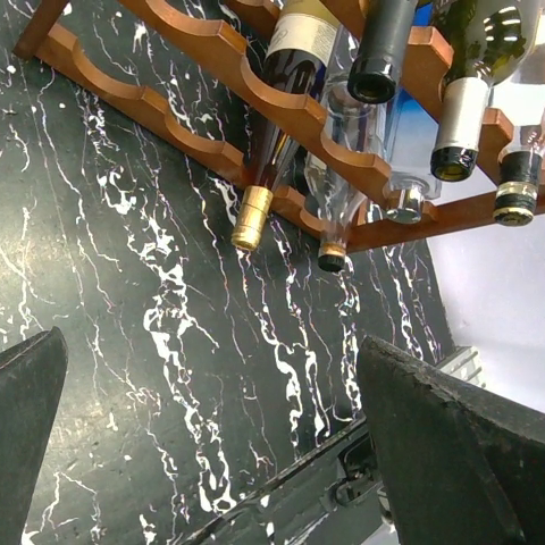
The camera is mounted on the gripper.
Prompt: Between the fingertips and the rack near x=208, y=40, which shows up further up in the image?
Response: The rack near x=208, y=40

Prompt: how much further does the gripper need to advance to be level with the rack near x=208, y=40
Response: 28.0 cm

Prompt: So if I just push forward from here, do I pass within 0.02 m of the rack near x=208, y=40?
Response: No

